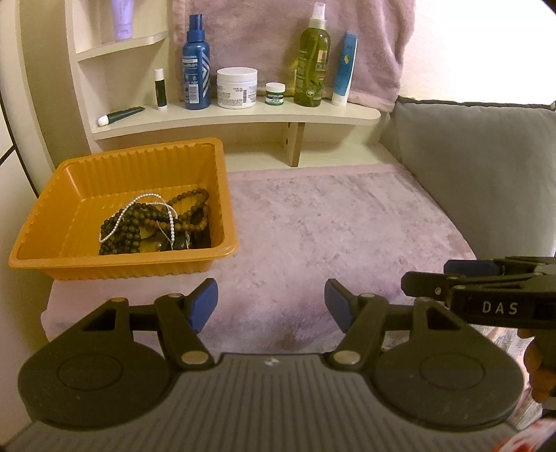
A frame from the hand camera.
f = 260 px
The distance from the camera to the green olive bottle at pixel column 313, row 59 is 34.4 centimeters.
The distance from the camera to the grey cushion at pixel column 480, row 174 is 31.1 centimeters.
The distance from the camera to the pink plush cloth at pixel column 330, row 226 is 34.1 centimeters.
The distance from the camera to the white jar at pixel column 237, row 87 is 34.7 centimeters.
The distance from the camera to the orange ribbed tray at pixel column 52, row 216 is 26.0 centimeters.
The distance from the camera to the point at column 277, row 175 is 41.3 centimeters.
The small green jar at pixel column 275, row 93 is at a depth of 37.9 centimeters.
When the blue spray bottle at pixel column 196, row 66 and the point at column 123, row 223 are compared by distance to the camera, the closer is the point at column 123, row 223.
